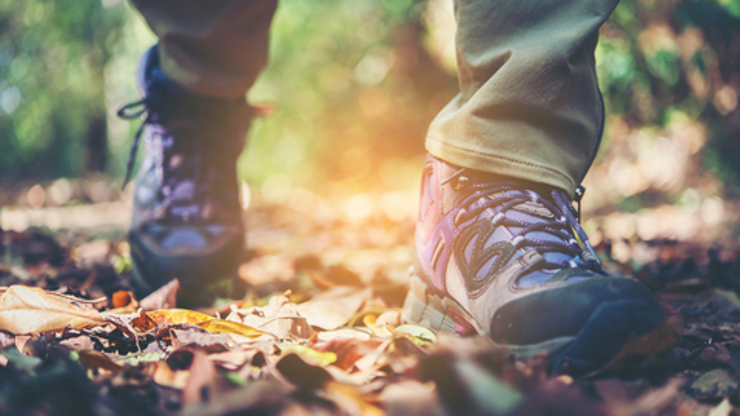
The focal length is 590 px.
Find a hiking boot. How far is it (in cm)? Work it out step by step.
Position in the image: (520, 273)
Edge pixels: (421, 208), (628, 341)
Size in the image = sqrt((628 - 421)^2 + (341 - 208)^2) = 246 px
Physical size ≈ 20.5 cm
Depth = focal length * physical size / size in the image = 590 * 20.5 / 246 = 49.2 cm
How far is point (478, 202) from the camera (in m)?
0.524
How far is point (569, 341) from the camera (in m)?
0.414
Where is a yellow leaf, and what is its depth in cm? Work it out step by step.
Position in the image: (230, 328)
Edge pixels: (196, 324), (267, 333)
Size in the image = sqrt((267 - 196)^2 + (333 - 324)^2) = 72 px
Physical size ≈ 6.1 cm
Depth = focal length * physical size / size in the image = 590 * 6.1 / 72 = 50.0 cm
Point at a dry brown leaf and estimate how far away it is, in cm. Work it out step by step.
Position in the image: (275, 318)
Edge pixels: (232, 312), (310, 327)
Size in the image = sqrt((310 - 232)^2 + (327 - 312)^2) = 79 px
Physical size ≈ 7.0 cm
Depth = focal length * physical size / size in the image = 590 * 7.0 / 79 = 52.3 cm
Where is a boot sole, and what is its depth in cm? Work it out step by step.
Position in the image: (555, 348)
Edge pixels: (404, 312), (663, 352)
Size in the image = sqrt((663 - 404)^2 + (352 - 312)^2) = 262 px
Physical size ≈ 18.0 cm
Depth = focal length * physical size / size in the image = 590 * 18.0 / 262 = 40.5 cm
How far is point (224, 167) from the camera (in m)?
0.762
